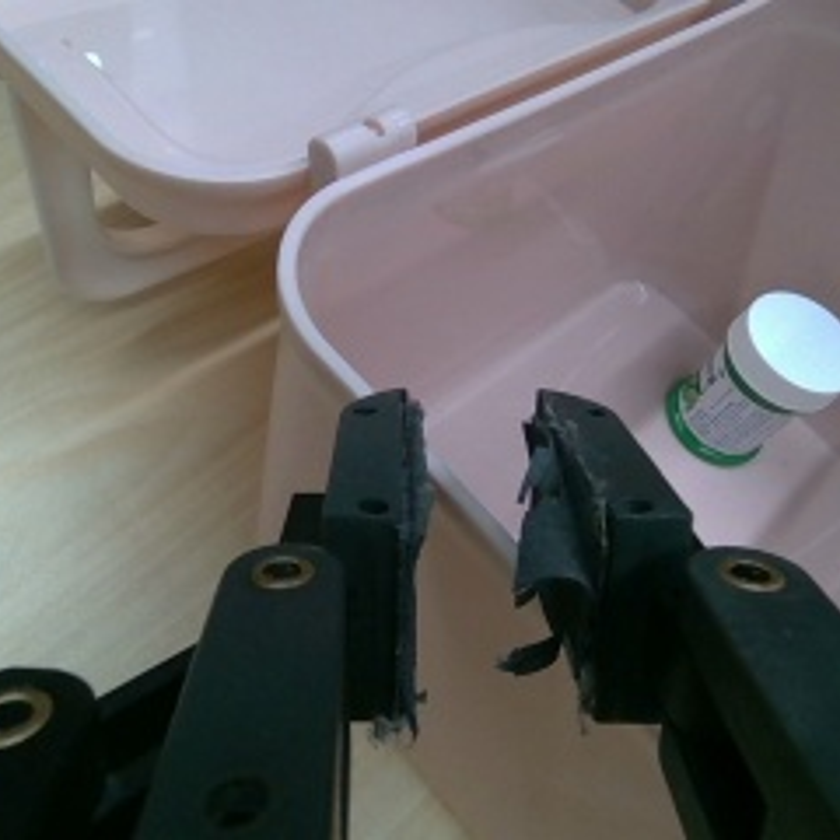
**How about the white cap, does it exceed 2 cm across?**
Yep

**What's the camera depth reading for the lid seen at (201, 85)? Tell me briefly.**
The camera sees the lid seen at (201, 85) at a depth of 19.2 cm.

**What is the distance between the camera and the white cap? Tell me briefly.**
The white cap appears at a camera distance of 24.2 cm.

